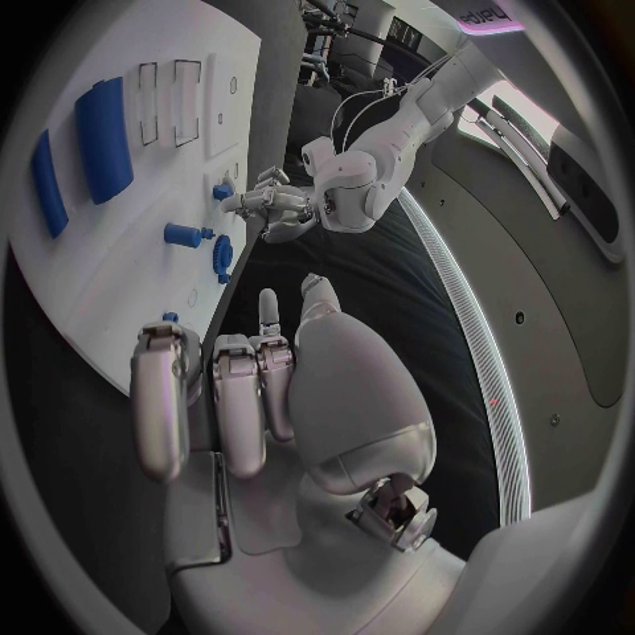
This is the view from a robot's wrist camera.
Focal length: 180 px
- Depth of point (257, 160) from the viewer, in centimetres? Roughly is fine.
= 37
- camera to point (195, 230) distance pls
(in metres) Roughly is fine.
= 0.14
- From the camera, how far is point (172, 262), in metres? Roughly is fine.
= 0.16
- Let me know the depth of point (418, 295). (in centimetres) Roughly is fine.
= 125
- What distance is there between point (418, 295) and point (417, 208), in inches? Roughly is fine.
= 59
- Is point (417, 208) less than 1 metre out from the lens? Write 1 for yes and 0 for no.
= 0
